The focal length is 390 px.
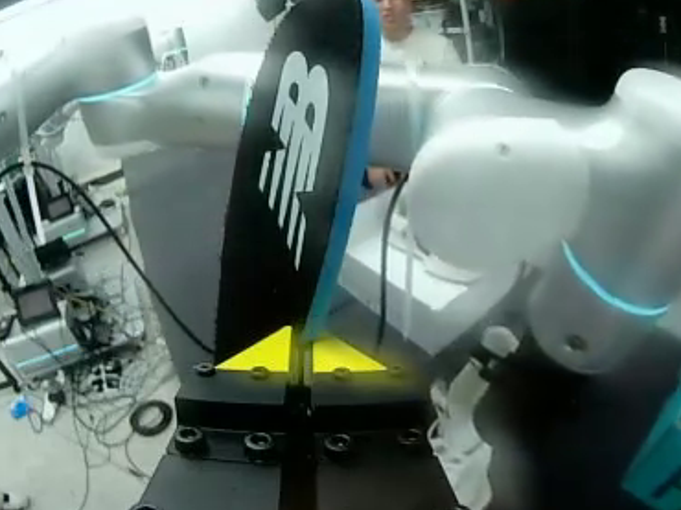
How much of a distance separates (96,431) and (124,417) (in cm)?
15.8

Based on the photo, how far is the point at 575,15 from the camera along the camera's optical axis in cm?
291.2

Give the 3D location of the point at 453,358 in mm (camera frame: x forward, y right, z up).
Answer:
(611, 186, -174)

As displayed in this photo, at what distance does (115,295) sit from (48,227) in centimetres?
113.5

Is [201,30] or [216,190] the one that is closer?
[216,190]

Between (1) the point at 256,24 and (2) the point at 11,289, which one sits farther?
(1) the point at 256,24

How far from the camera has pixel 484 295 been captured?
2.105 ft

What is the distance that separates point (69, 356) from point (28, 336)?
0.235 meters

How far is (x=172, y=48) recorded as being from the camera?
132.9cm

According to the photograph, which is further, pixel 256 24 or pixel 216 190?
pixel 256 24

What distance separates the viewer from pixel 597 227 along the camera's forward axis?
183 mm

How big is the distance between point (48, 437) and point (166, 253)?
4.028ft

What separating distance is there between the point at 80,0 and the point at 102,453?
4.431 meters

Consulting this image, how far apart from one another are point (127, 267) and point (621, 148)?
9.230 feet

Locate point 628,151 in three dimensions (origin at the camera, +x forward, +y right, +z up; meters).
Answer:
(0.154, 0.150, 0.044)

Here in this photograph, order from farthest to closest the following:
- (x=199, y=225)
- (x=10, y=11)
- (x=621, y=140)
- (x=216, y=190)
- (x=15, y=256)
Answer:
(x=10, y=11) > (x=15, y=256) > (x=216, y=190) > (x=199, y=225) > (x=621, y=140)

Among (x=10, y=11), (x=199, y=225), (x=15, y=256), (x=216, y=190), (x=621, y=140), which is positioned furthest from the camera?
(x=10, y=11)

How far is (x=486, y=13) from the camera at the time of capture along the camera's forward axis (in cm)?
268.5

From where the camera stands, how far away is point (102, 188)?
3.897 m

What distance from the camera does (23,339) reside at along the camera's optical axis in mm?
1418

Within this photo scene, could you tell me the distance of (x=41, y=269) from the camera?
1.900m

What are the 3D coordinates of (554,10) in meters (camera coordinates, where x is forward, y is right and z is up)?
(3.012, 2.337, 2.398)

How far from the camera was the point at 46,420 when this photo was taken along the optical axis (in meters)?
1.350
